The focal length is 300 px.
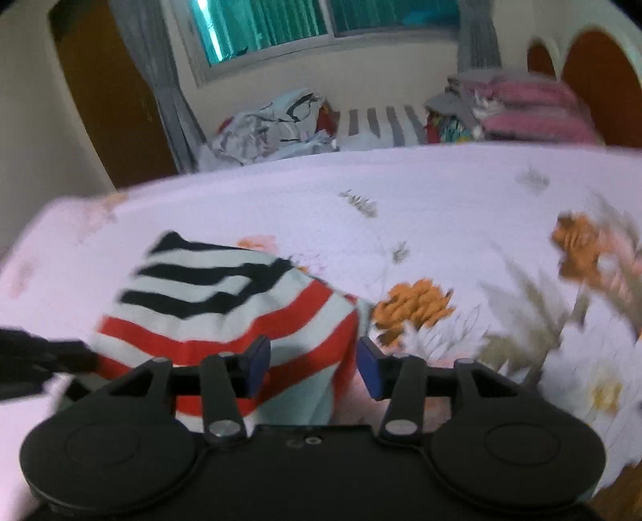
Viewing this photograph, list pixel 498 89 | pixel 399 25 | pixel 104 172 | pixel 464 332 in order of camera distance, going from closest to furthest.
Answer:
pixel 464 332 → pixel 498 89 → pixel 399 25 → pixel 104 172

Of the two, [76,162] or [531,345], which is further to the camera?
[76,162]

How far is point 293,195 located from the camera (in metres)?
0.37

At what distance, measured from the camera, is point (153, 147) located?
1.84 metres

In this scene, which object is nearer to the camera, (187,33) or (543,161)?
(543,161)

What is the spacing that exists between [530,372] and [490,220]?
163 millimetres

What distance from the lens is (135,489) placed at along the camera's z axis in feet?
0.11

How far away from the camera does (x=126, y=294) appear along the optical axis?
239 mm

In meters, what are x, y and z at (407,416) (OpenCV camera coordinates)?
(0.021, 0.033, 0.060)

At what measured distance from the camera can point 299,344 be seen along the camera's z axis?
0.582 feet

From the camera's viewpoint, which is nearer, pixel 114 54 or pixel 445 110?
pixel 445 110

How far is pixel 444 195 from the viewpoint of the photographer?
305mm

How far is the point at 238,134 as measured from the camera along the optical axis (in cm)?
116.2

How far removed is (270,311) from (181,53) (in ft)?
6.71

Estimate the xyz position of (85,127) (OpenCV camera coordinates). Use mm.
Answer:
(-1966, -1244, 1750)

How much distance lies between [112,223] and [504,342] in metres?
0.61

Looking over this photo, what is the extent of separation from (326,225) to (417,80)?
62.19 inches

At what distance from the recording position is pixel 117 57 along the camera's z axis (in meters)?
1.32

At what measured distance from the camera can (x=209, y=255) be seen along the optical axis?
0.26 m

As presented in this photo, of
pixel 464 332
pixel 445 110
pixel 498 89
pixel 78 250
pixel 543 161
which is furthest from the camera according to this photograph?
pixel 445 110

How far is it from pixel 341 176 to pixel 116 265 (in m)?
0.34

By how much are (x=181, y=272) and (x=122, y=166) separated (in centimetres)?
244.9

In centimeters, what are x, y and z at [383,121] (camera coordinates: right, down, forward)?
(32.7, -73.7, 129.5)
